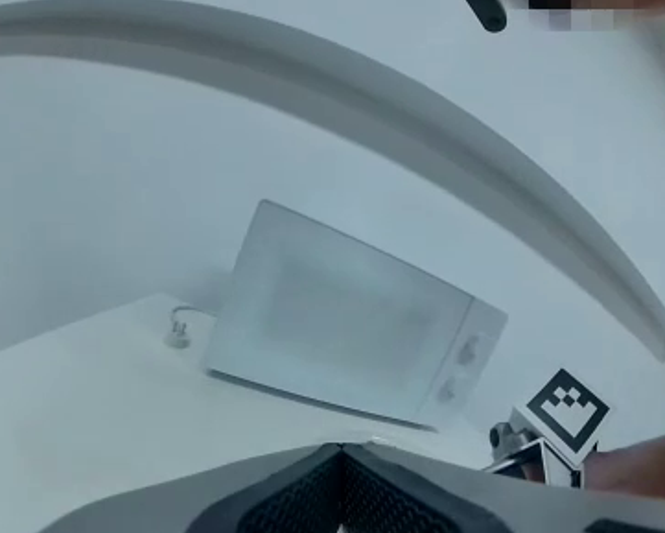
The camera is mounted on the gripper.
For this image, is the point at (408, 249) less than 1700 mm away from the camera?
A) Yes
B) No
A
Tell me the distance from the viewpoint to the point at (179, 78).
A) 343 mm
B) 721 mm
B
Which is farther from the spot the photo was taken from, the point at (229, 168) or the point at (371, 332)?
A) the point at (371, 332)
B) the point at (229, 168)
B
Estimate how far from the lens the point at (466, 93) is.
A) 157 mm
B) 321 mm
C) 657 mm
C
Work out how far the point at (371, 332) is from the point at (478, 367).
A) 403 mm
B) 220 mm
B
